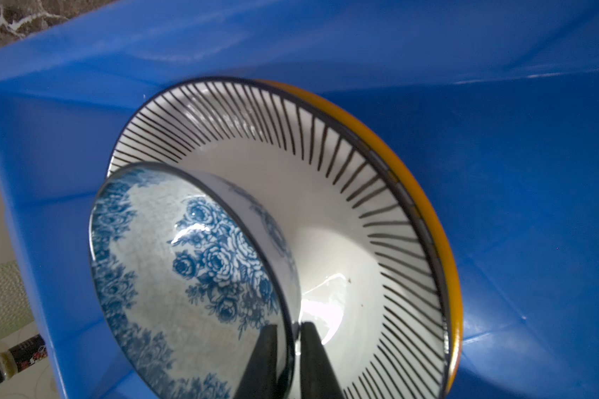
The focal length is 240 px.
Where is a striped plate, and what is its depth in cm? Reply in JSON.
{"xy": [342, 196], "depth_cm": 10.5}
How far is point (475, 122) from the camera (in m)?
0.111
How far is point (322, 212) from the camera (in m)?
0.116
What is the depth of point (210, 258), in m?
0.147
